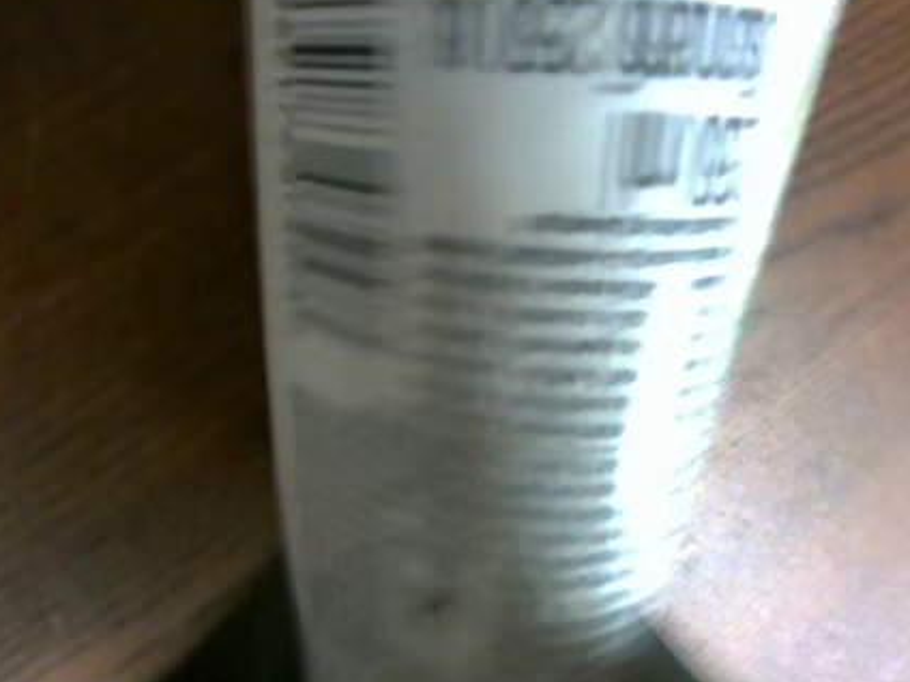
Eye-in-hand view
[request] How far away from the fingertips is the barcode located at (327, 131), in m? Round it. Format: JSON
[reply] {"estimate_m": 0.06}
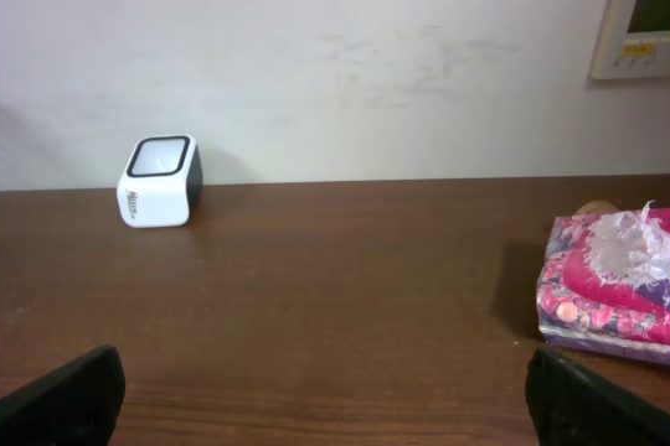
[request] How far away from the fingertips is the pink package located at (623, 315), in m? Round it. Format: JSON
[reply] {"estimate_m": 0.27}
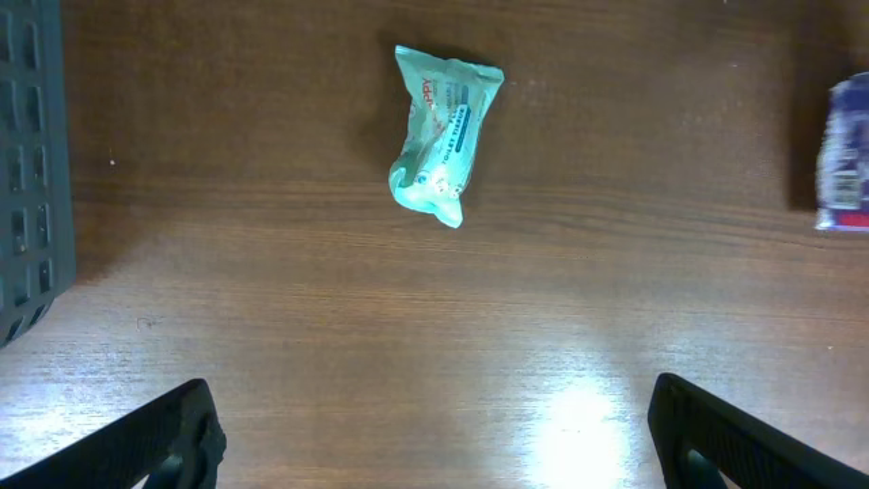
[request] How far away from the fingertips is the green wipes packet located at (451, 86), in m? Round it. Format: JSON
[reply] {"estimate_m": 0.26}
